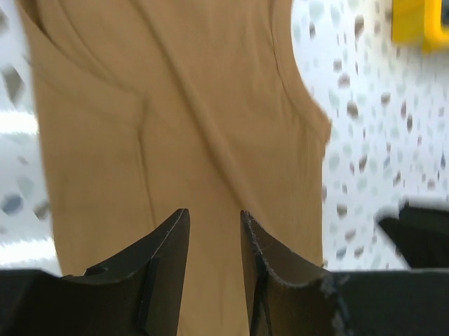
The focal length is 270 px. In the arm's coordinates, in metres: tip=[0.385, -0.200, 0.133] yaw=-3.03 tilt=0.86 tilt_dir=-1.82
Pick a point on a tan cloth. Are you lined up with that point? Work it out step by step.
Tan cloth: pixel (175, 104)
Going straight down, the gripper lands at: (171, 189)
Gap right in the picture ≈ 0.004 m
Gap up in the picture ≈ 0.079 m
Picture right, in the arm's axes = (cos(yaw), sin(yaw)) = (cos(-3.03), sin(-3.03)) = (-0.994, -0.111)
Picture up, in the arm's axes = (-sin(yaw), cos(yaw)) = (0.111, -0.994)
Move = gap right × picture right + gap up × picture up = 0.004 × (-0.994, -0.111) + 0.079 × (0.111, -0.994) = (0.005, -0.079) m
Target = tip + move = (0.385, -0.200) + (0.005, -0.079) = (0.390, -0.279) m
Distance to move = √(0.005² + (-0.079)²) = 0.079 m
Lined up (within 0.02 m)? 0.079 ≥ 0.02, so no
